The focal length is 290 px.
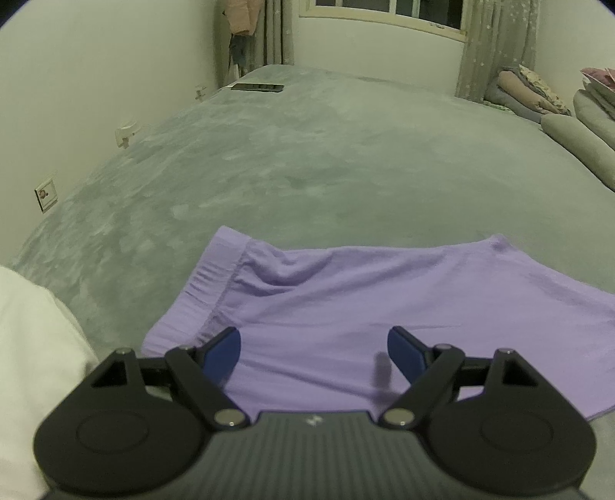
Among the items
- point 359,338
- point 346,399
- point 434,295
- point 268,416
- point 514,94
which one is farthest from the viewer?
point 514,94

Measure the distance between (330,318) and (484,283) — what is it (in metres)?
0.135

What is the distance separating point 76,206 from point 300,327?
305 mm

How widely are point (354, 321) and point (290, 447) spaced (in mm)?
131

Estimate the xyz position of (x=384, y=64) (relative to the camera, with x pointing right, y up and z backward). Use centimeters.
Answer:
(58.7, 166.8, -190.4)

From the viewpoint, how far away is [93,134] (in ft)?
2.770

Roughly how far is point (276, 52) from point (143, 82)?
1.181m

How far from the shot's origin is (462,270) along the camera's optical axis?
0.214 m

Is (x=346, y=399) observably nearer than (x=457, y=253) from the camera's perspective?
Yes

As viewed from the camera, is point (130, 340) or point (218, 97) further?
point (218, 97)

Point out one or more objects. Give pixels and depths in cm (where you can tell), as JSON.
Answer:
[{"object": "white cloth", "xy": [35, 346]}, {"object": "grey bed cover", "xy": [308, 154], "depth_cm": 37.5}, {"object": "purple garment", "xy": [346, 292], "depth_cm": 19.5}]

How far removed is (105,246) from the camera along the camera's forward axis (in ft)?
0.679

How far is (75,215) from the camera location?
236mm

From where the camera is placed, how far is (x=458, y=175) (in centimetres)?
37.4

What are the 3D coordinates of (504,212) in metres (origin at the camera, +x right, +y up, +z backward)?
(0.249, 0.068, -0.310)

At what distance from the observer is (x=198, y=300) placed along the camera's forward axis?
0.521 feet

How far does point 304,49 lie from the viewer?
187.4 cm

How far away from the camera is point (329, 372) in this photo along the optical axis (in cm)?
15.0
